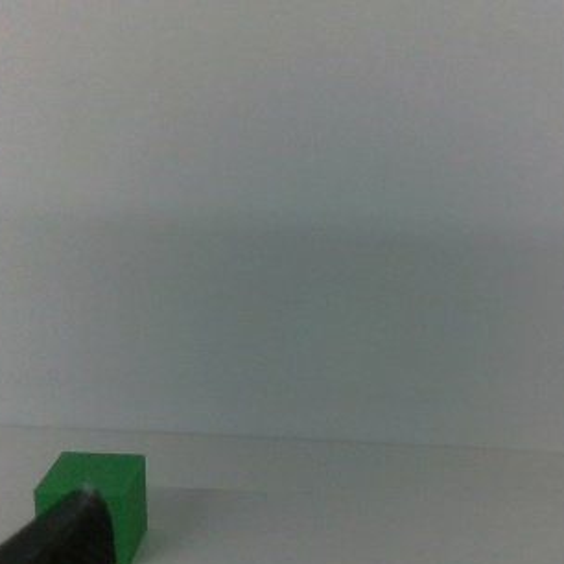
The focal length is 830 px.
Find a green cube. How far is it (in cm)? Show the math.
Location: (111, 472)
Edges: (55, 462), (147, 524)
Size in pixels = √((147 − 55)² + (524 − 462)²) = 111 px
True size ≈ 6.7 cm
Distance = focal length × true size ÷ size in pixels = 830 × 6.7 ÷ 111 = 50.1 cm
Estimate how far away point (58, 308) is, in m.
0.623
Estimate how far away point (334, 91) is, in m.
0.572
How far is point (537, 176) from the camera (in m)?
0.588
